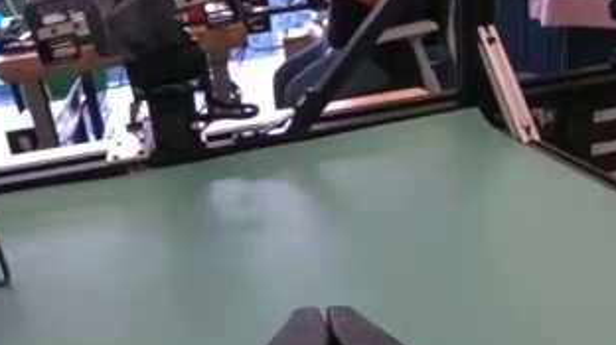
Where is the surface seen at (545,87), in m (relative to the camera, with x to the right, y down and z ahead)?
(0.258, -0.091, 0.728)

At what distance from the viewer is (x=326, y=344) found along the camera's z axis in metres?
0.088

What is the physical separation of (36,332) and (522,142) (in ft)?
1.757

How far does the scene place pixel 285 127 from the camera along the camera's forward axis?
0.791 metres

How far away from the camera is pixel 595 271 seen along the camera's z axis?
47.4cm

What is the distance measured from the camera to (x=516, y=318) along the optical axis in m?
0.424

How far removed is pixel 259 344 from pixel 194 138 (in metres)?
0.381

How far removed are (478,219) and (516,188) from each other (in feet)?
0.271

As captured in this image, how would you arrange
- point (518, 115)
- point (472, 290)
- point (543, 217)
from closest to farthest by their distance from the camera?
point (472, 290) → point (543, 217) → point (518, 115)

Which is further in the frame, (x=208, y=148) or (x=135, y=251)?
(x=208, y=148)

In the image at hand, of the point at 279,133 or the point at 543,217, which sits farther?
the point at 279,133

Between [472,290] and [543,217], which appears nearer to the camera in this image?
[472,290]

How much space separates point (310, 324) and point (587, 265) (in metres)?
0.438

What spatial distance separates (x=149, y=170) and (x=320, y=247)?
30.9 cm

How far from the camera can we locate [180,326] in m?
0.448

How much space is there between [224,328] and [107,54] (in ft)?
0.897

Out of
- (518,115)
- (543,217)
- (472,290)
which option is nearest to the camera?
(472,290)

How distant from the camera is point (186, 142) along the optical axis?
751 mm

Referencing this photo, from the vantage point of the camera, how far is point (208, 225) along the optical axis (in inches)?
24.23

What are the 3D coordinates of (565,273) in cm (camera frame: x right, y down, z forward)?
(18.7, 7.4, 47.5)

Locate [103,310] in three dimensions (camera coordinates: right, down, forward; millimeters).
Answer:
(-158, 107, 479)

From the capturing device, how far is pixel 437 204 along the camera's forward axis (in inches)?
24.17

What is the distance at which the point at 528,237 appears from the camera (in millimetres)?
532
